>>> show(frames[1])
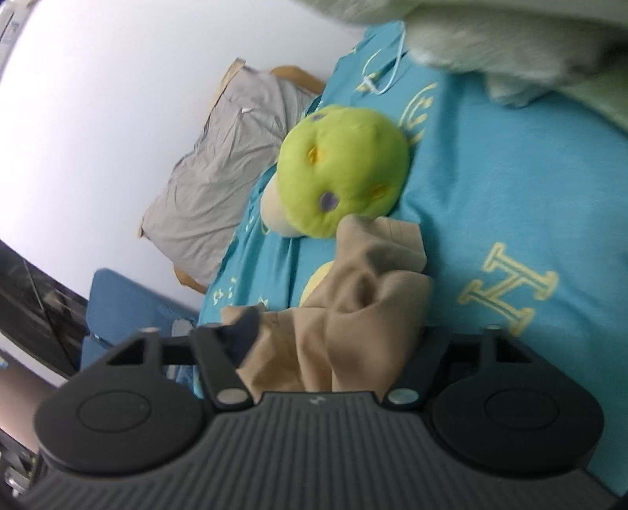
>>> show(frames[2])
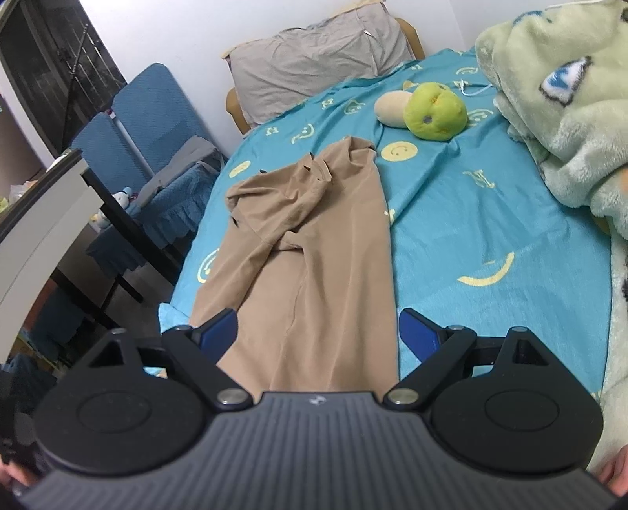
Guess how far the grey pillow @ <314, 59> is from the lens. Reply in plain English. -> Somewhere near 890 millimeters.
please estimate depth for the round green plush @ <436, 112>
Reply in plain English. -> The round green plush @ <436, 112> sits about 444 millimeters away.
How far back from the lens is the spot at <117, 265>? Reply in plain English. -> I'd estimate 1178 millimeters.
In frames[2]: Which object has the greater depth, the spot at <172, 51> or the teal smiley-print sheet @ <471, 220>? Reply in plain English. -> I'd go with the spot at <172, 51>.
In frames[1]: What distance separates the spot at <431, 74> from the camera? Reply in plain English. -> It's about 237 millimeters away.
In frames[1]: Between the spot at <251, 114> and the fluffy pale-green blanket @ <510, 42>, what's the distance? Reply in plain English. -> About 785 millimeters apart.
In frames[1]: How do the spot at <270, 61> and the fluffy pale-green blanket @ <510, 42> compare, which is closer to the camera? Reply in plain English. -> The fluffy pale-green blanket @ <510, 42> is nearer the lens.
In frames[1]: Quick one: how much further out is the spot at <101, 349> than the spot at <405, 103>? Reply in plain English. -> Roughly 824 millimeters farther from the camera.
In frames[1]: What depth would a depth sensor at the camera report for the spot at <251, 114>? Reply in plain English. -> 752 millimeters, roughly.
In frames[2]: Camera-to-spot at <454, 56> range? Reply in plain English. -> About 794 millimeters from the camera.
